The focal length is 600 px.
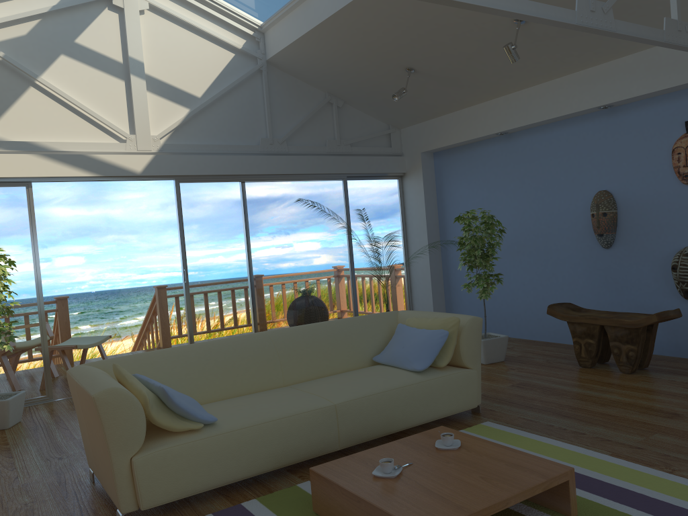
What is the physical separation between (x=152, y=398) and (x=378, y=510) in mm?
1261

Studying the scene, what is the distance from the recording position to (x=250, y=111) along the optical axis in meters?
6.46

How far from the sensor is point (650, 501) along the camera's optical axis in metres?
2.51

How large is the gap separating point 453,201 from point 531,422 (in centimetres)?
382

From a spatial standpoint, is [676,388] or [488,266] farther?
[488,266]

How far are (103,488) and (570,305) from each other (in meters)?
3.98

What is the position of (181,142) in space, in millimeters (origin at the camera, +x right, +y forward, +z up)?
(-1647, 6049, 1177)

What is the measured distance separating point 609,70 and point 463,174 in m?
2.13

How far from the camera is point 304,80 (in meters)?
6.80

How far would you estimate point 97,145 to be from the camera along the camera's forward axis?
5.56 meters

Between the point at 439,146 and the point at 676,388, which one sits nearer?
the point at 676,388

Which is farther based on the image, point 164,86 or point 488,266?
point 164,86

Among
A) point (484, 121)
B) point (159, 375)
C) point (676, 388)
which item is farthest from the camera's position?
point (484, 121)

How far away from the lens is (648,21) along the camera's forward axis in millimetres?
4492

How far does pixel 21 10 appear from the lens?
529 cm

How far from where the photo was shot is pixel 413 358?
12.4ft

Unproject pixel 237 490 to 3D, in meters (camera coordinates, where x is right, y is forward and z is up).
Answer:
(-0.54, 3.02, -1.18)

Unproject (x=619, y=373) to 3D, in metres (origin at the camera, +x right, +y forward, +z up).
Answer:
(2.16, 4.67, -0.90)

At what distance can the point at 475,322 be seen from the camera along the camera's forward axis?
3.90m

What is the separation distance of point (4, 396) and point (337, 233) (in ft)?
12.3

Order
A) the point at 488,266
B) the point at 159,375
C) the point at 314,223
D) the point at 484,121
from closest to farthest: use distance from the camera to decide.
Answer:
the point at 159,375
the point at 488,266
the point at 484,121
the point at 314,223

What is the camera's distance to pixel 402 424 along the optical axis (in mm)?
3496

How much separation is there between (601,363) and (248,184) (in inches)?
152
